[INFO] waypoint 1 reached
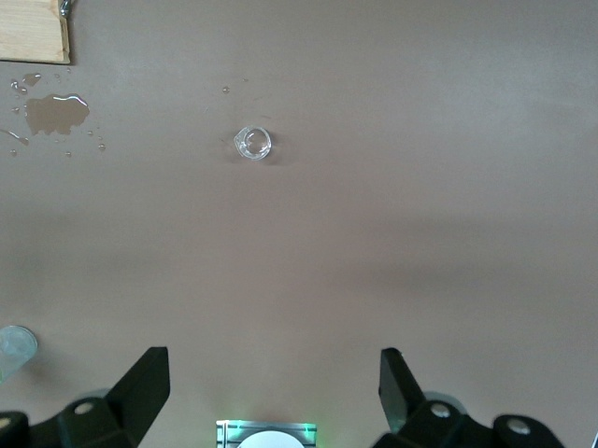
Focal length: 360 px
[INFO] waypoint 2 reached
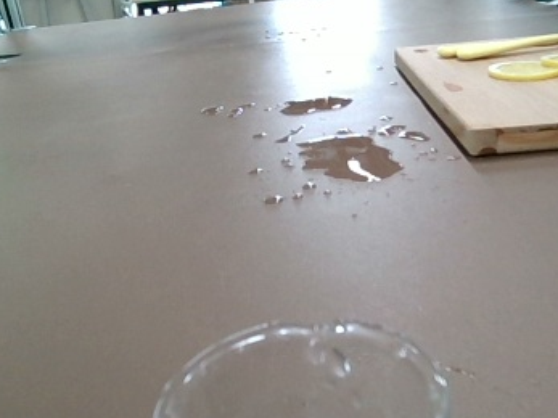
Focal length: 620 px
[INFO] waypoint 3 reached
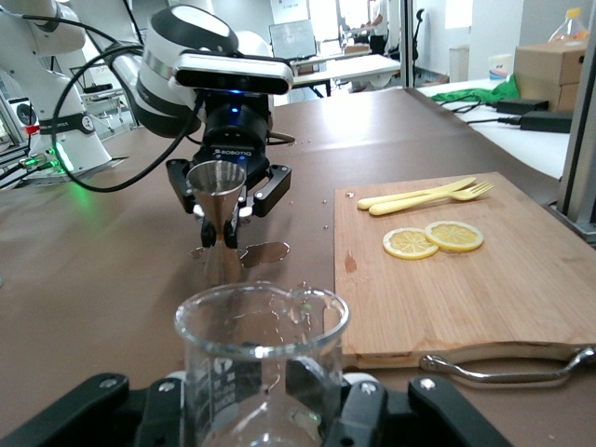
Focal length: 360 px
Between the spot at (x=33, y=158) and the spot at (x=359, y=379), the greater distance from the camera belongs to the spot at (x=33, y=158).
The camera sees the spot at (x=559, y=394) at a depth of 23.1 centimeters.
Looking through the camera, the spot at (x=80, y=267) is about 48.8 centimeters away.
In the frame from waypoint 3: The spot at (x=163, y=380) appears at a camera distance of 11.5 centimeters.
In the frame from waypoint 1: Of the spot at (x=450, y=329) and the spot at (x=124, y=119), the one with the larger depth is the spot at (x=450, y=329).
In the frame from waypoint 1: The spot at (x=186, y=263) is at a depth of 61.7 centimeters.
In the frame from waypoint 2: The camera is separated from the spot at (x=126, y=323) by 24.5 centimeters.
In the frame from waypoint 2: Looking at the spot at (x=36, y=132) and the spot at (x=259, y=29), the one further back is the spot at (x=259, y=29).
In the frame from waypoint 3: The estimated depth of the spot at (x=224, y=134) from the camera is 33.9 centimeters.
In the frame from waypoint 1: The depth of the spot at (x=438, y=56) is 54.0 centimeters.
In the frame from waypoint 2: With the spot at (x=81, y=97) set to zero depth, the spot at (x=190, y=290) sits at -44.7 centimeters.
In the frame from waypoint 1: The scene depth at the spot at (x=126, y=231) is 59.9 centimeters.
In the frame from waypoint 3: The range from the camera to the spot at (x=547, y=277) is 30.7 centimeters.
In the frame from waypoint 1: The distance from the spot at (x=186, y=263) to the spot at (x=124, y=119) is 25.0 centimeters.
